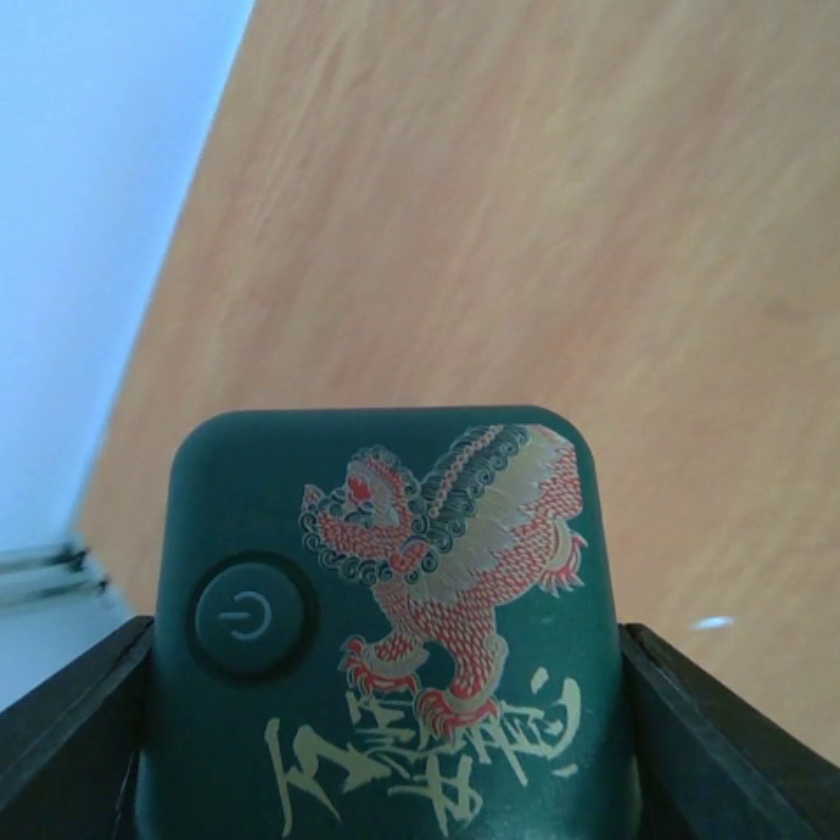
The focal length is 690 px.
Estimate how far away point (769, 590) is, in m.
0.19
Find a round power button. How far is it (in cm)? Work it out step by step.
Pixel: (249, 616)
Edges: (210, 658), (290, 577)
Size in pixels = √((290 − 210)² + (658 − 577)²) = 114 px
Physical size ≈ 1.3 cm
Depth = focal length × physical size ÷ size in pixels = 690 × 1.3 ÷ 114 = 7.9 cm
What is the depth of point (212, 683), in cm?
7.8
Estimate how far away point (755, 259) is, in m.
0.19
